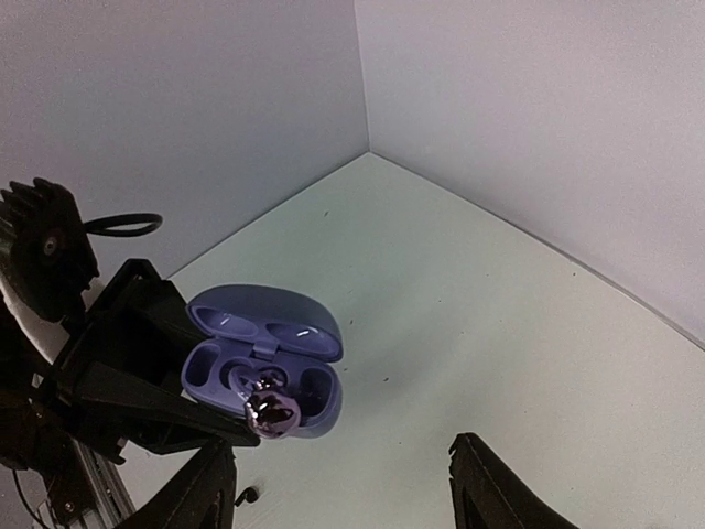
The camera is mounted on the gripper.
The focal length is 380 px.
**Question:** Tell me whether the purple charging case seen at (262, 327) is above or below the gripper axis in the wrist view, and how far. Use millimeters.
**Answer:** 9 mm up

**Question:** Find the distance between the purple charging case seen at (262, 327) and the camera. Use millimeters.
**Answer:** 132 mm

**Question:** What's the sideways correction so the jaws line up with the purple charging case seen at (262, 327) (millimeters)?
**Answer:** 28 mm to the left

